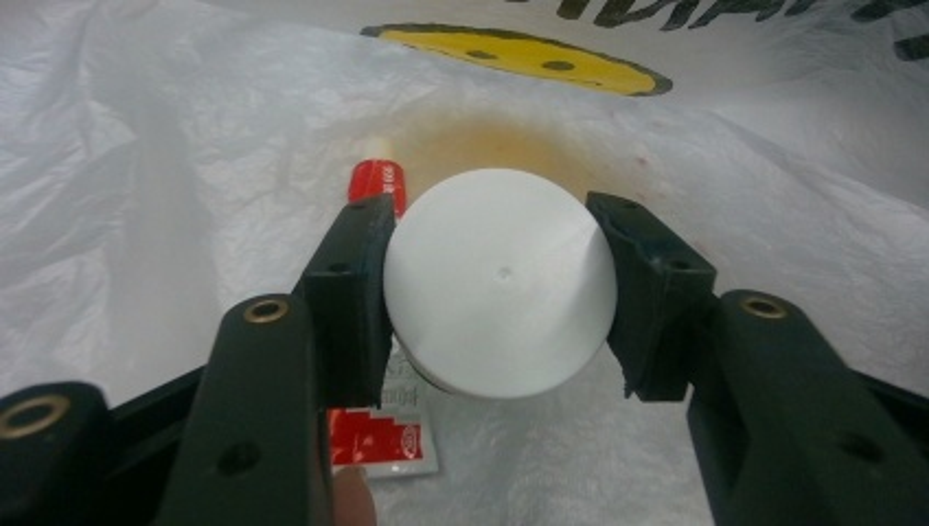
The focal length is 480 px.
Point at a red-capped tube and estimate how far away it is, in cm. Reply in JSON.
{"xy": [377, 180], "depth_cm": 18.5}
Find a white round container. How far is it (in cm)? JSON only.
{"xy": [498, 277], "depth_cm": 9.2}
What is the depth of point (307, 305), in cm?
7.7
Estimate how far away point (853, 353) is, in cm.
18.0
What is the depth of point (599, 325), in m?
0.09
